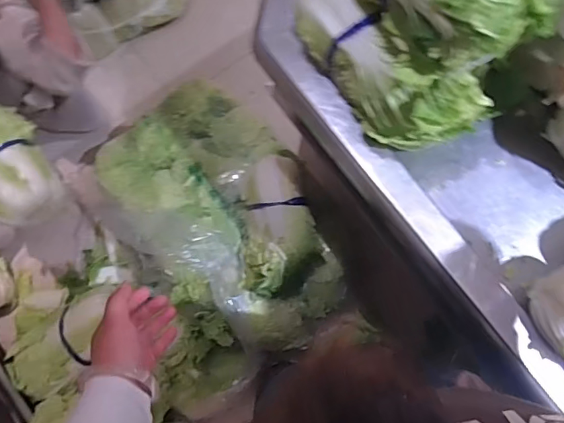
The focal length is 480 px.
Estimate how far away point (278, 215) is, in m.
1.041
